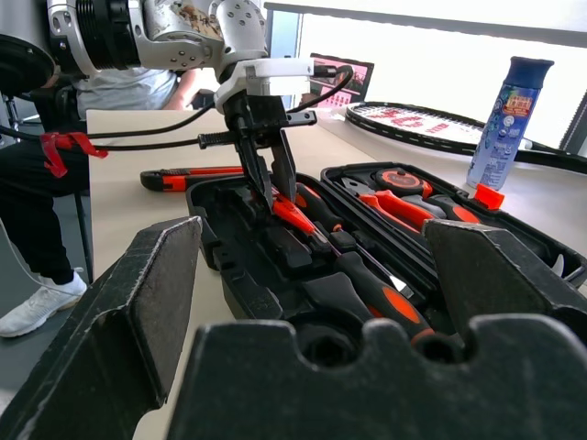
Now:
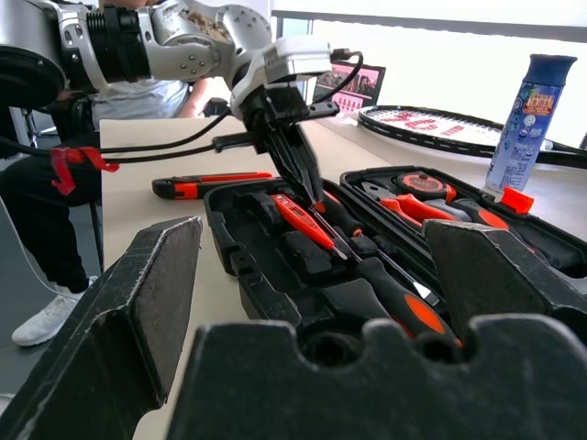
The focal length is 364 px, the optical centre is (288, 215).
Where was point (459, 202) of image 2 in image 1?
[435, 198]
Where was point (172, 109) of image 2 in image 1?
[160, 100]
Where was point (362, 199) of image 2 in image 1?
[342, 194]
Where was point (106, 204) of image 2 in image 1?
[94, 195]
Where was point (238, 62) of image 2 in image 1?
[227, 60]
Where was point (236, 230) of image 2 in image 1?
[218, 225]
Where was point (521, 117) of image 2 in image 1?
[501, 118]
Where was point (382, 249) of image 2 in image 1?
[361, 244]
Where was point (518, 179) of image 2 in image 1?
[497, 177]
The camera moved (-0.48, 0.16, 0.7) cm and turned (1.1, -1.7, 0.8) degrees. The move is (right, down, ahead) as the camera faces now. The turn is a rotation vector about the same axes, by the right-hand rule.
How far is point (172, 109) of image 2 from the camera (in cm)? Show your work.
Match in image 1: (160, 100)
Lens distortion: small
Without the rotation = (160, 100) rotated by (-1.1, 1.7, -0.8) degrees = (171, 110)
Parallax in x = 171 - 172 = -1 px, too small to triangulate
Depth by eye ≈ 122.1 cm
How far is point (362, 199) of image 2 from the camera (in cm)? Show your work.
Match in image 1: (342, 194)
Lens distortion: small
Without the rotation = (342, 194) rotated by (-1.1, 1.7, -0.8) degrees = (353, 200)
Parallax in x = 353 - 362 = -9 px, too small to triangulate
Depth by eye ≈ 33.2 cm
